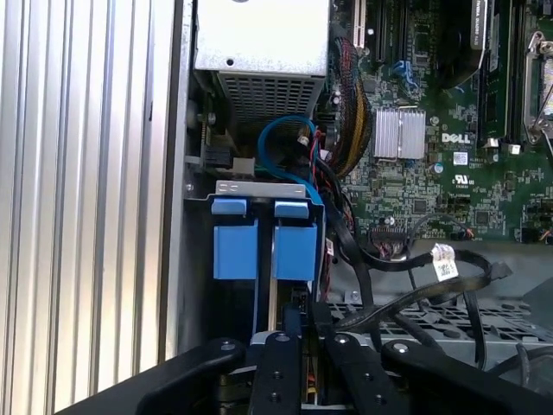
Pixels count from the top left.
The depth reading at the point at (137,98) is 325 millimeters.
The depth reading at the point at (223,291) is 261 millimeters.
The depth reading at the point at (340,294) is 317 millimeters.
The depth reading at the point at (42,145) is 321 millimeters.
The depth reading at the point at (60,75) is 322 millimeters.
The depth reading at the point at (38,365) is 320 millimeters.
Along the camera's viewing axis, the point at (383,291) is 317 millimeters out.
